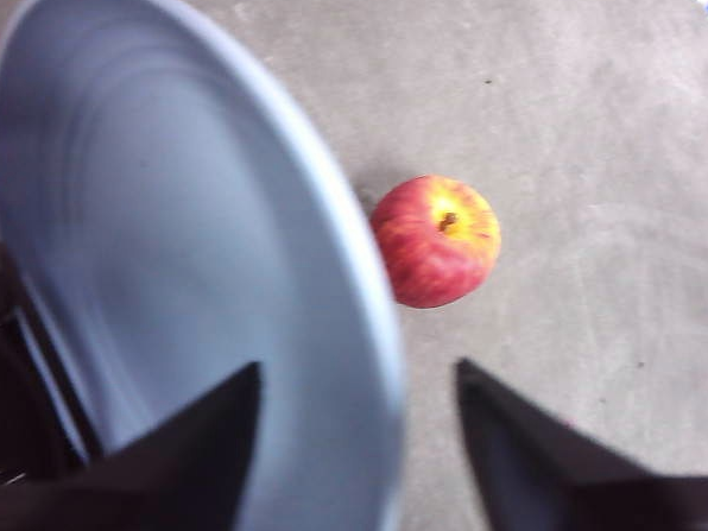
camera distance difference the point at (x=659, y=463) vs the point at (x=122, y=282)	7 inches
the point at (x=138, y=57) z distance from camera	6 inches
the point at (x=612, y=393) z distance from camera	15 inches
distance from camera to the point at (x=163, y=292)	8 inches
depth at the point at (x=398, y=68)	15 inches
